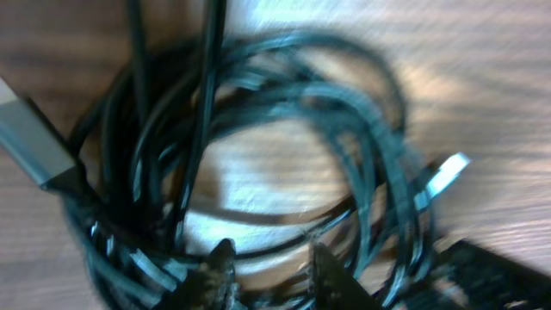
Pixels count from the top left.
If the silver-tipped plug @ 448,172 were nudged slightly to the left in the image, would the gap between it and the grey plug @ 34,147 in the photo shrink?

yes

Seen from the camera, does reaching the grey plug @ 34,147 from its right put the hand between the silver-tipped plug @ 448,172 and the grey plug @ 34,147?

yes

